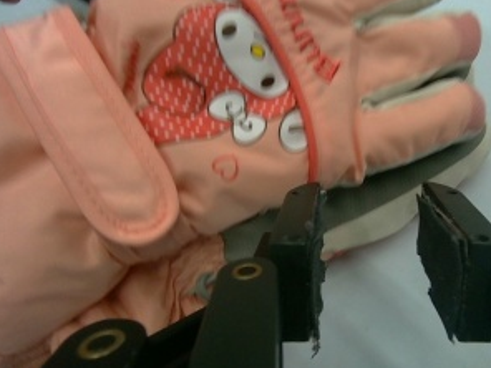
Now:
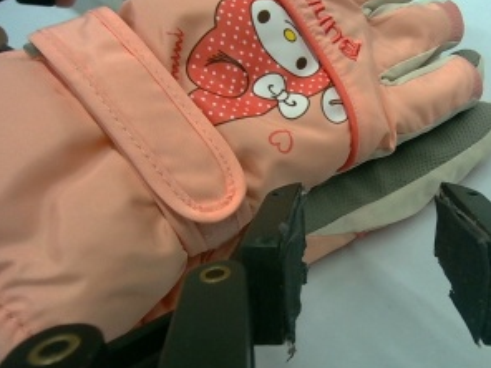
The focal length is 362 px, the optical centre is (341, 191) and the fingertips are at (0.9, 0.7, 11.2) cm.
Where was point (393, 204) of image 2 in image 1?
[377, 221]
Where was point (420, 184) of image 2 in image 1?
[402, 202]
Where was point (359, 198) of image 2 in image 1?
[334, 218]
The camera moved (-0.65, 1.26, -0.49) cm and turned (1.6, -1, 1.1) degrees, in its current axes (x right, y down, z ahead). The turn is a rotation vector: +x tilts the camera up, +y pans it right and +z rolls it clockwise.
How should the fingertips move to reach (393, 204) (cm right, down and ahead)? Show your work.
Same point in image 1: (377, 221)
Lens distortion: small
Without the rotation = (377, 221) rotated by (-1.6, 1, -1.1) degrees = (384, 231)
Disparity in y = 231 - 204 = 27 px
Pixels from centre = 231 - 191 = 40 px
Depth = (focal length × move down - pixels from centre × move ahead) / disparity = (362 × 1.26 - 40 × (-0.49)) / 27 = (456.12 - (-19.6)) / 27 = 475.72 / 27 = 17.6 cm
Right of the camera = (x - centre x) × depth / focal length = (393 - 341) × 17.6 / 362 = 2.5 cm
Down from the camera = (y - centre y) × depth / focal length = (204 - 191) × 17.6 / 362 = 0.6 cm
From the fingertips = (right, down, depth) - fingertips = (2.5, 0.6, 17.6) - (0.9, 0.7, 11.2) = (1.6, -0.1, 6.4) cm
Between the fingers? no
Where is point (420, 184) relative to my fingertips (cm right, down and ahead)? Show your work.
Same point in image 1: (402, 202)
Lens distortion: small
Without the rotation = (402, 202) rotated by (-1.6, 1, -1.1) degrees = (409, 211)
Disparity in y = 211 - 184 = 27 px
Pixels from centre = 211 - 191 = 20 px
Depth = (focal length × move down - pixels from centre × move ahead) / disparity = (362 × 1.26 - 20 × (-0.49)) / 27 = (456.12 - (-9.8)) / 27 = 465.92 / 27 = 17.3 cm
Right of the camera = (x - centre x) × depth / focal length = (420 - 341) × 17.3 / 362 = 3.8 cm
Down from the camera = (y - centre y) × depth / focal length = (184 - 191) × 17.3 / 362 = -0.3 cm
From the fingertips = (right, down, depth) - fingertips = (3.8, -0.3, 17.3) - (0.9, 0.7, 11.2) = (2.9, -1.0, 6.1) cm
Between the fingers? no
